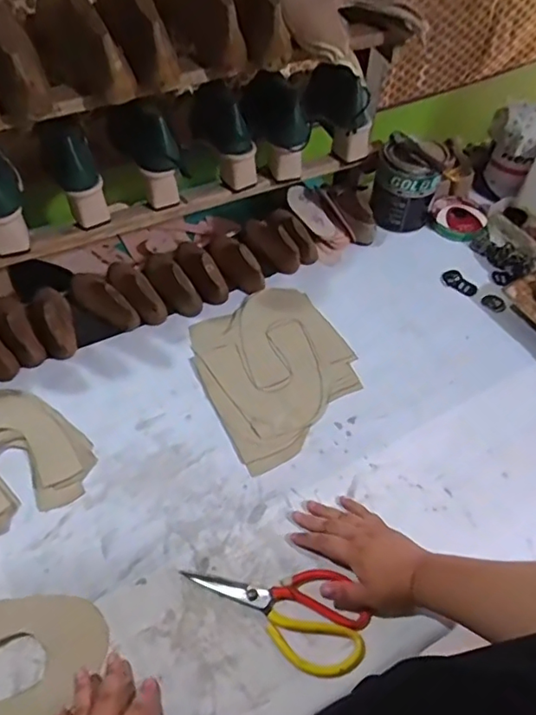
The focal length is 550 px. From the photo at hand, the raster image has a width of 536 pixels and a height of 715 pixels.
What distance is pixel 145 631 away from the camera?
595mm

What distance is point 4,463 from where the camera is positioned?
2.280 ft

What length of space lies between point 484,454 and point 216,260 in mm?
510

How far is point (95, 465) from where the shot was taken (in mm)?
710

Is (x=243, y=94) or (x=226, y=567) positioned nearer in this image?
(x=226, y=567)

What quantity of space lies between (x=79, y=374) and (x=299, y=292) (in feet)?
1.19

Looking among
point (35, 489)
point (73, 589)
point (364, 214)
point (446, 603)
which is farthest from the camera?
point (364, 214)

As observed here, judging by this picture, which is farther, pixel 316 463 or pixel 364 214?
pixel 364 214

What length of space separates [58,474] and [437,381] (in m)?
0.54

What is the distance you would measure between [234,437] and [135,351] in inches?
8.13

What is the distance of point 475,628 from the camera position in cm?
53.5

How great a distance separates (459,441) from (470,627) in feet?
0.87

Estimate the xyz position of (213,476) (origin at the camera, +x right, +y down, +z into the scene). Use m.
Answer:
(-0.070, 0.155, 0.706)

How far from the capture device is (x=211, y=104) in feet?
2.82

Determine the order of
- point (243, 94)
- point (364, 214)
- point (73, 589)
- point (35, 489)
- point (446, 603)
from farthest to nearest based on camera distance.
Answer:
point (364, 214)
point (243, 94)
point (35, 489)
point (73, 589)
point (446, 603)

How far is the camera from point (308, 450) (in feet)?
2.40

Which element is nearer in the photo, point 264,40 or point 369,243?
point 264,40

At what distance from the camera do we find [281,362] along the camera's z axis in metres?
0.81

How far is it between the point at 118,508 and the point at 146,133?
20.28 inches

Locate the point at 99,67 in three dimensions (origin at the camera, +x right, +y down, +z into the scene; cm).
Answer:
(-18.9, -32.4, 62.6)

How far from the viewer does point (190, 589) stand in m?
0.62

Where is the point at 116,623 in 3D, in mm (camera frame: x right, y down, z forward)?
(-167, 295, 599)

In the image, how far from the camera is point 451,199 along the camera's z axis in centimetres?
102.3
